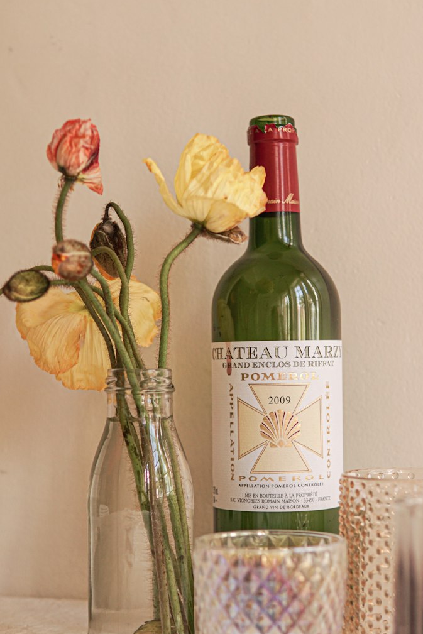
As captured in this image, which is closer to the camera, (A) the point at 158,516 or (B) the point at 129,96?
(A) the point at 158,516

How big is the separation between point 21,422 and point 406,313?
1.21 ft

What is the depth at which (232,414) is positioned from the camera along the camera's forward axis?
0.65 m

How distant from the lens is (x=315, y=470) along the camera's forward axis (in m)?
0.64

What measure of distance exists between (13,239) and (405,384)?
390 millimetres

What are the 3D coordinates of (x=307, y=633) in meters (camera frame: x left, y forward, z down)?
(-0.05, 0.50, 0.18)

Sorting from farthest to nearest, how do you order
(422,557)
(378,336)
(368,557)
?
(378,336) > (368,557) > (422,557)

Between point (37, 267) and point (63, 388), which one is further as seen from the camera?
point (63, 388)

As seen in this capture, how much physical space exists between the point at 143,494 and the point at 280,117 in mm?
296

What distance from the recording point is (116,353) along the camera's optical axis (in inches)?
25.2

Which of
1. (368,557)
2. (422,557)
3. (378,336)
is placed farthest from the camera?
(378,336)

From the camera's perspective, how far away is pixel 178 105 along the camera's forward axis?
32.1 inches

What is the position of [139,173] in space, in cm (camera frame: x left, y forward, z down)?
(7, 82, -13)

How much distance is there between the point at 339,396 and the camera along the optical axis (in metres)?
0.66

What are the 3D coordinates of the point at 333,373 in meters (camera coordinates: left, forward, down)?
(-0.09, 0.66, 0.04)

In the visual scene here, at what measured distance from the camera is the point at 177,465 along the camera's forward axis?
25.0 inches

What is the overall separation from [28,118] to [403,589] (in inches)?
23.3

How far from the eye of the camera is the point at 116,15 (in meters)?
0.84

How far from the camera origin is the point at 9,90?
0.87 metres

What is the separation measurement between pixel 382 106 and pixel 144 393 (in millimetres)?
330

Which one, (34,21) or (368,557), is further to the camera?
(34,21)

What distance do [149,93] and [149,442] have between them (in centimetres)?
35

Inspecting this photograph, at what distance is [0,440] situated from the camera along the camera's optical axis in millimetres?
849
